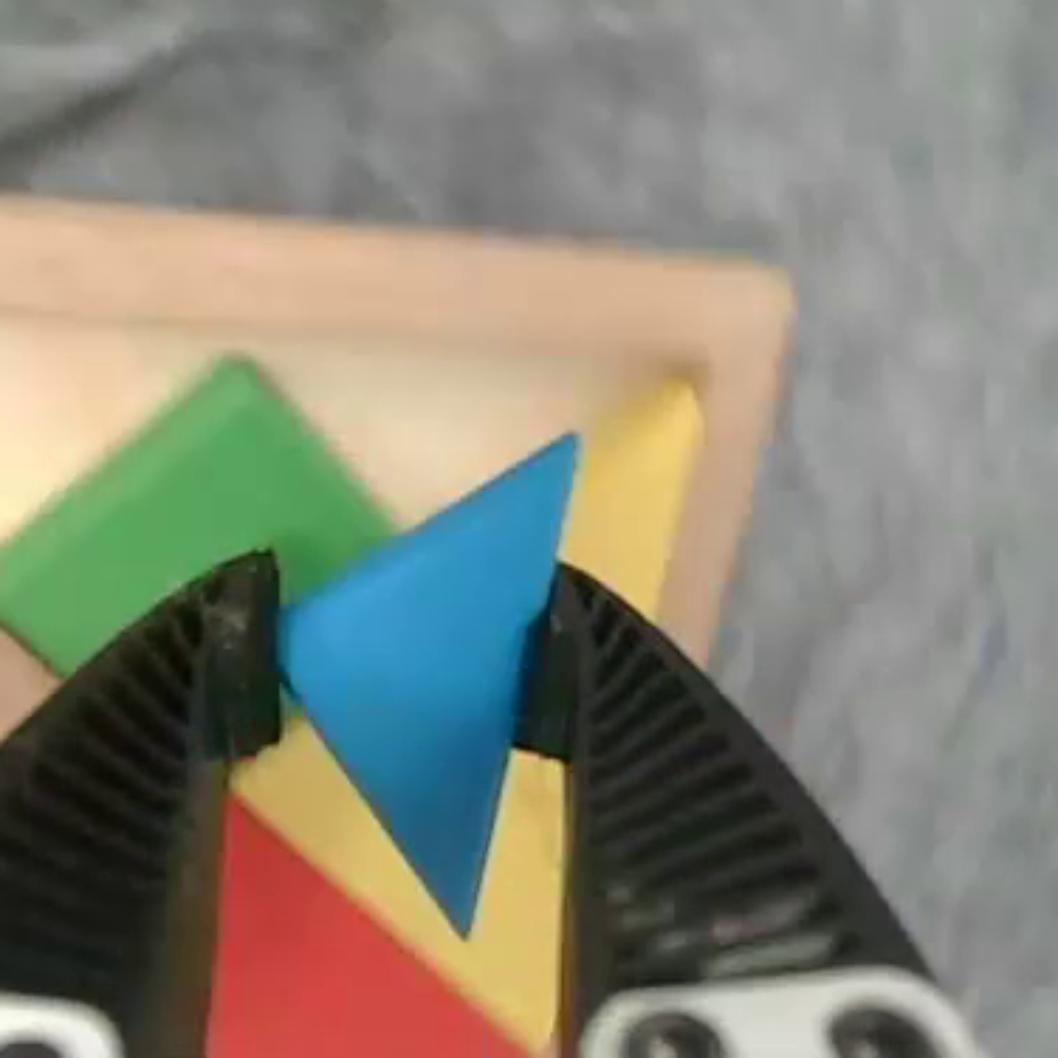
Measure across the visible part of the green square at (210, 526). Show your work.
Physical size ≈ 3.8 cm
Edges: (46, 665), (317, 436)
Apparent size = sqrt((317 - 46)^2 + (665 - 436)^2) = 355 px
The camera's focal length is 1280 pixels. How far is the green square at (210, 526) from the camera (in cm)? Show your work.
Depth = focal length * physical size / apparent size = 1280 * 3.8 / 355 = 13.7 cm
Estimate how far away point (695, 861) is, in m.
0.090
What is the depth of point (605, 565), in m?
0.161
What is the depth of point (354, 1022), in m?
0.173
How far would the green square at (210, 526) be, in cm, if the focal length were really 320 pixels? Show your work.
Depth = focal length * physical size / apparent size = 320 * 3.8 / 355 = 3.4 cm
